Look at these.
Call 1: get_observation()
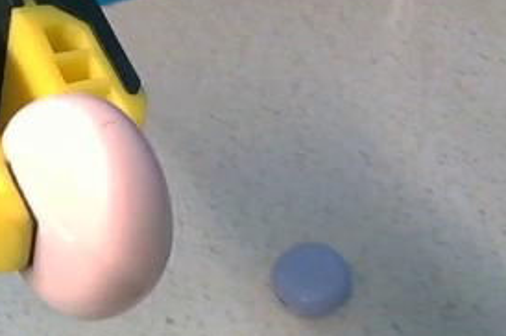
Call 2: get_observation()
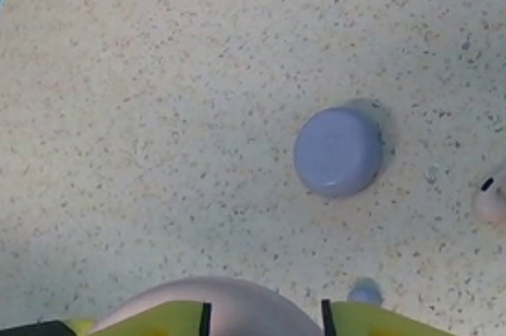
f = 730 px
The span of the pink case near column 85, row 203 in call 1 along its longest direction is 47 mm.
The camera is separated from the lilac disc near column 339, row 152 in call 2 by 384 mm.
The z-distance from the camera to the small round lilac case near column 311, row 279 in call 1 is 454 mm.
